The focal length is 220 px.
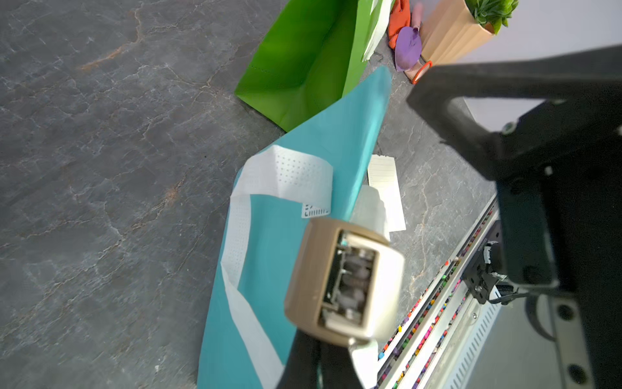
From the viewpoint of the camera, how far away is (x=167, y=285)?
246 millimetres

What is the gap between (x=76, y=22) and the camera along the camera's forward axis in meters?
0.261

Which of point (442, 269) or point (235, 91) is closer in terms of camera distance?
point (235, 91)

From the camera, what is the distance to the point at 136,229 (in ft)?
0.804

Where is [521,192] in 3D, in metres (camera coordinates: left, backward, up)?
(-0.091, -0.096, 0.000)

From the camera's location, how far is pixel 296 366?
0.063 metres

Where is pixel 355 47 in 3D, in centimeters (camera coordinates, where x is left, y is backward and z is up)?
(-3.8, -19.9, 12.3)

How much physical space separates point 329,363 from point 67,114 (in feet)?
1.152

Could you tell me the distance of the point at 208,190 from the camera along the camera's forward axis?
0.283m

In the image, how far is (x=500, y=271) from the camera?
1.491 ft

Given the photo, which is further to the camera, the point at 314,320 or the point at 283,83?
the point at 283,83

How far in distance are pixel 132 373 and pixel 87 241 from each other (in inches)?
5.29

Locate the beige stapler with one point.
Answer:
(343,283)

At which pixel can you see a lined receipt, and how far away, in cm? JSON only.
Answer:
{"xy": [385, 188], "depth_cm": 40.7}

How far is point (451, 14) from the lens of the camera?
17.49 inches

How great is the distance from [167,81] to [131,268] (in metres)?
0.220

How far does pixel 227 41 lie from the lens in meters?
0.336

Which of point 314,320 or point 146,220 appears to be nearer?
point 314,320

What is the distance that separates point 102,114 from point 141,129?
39mm
